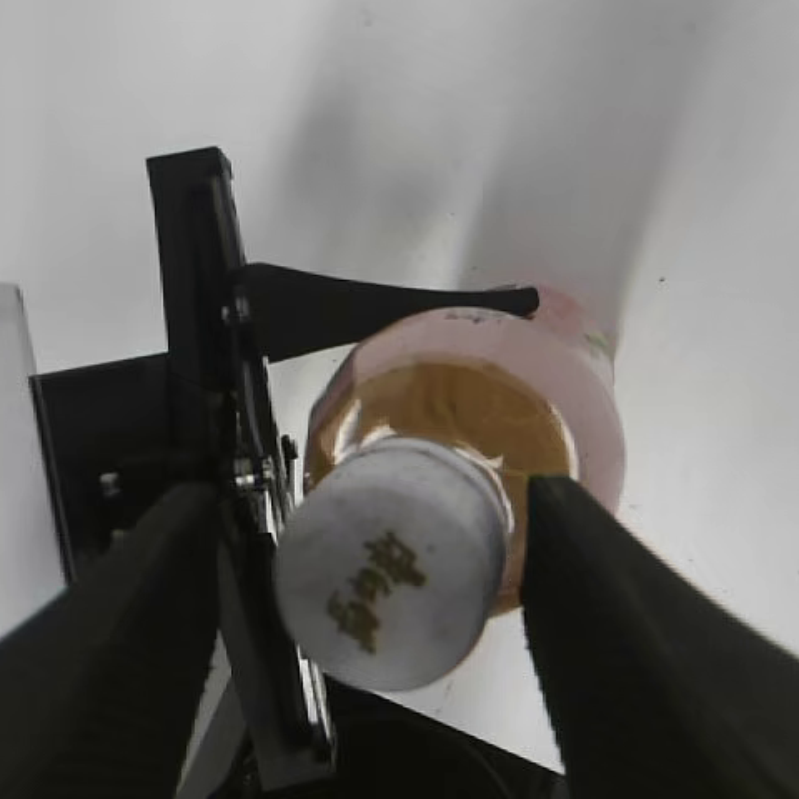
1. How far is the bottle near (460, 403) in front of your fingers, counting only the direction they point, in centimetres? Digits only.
3.0
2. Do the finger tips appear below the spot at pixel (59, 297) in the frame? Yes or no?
yes
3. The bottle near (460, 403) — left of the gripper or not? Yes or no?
no
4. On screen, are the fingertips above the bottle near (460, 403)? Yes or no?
no
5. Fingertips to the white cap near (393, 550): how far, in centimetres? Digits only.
1.5
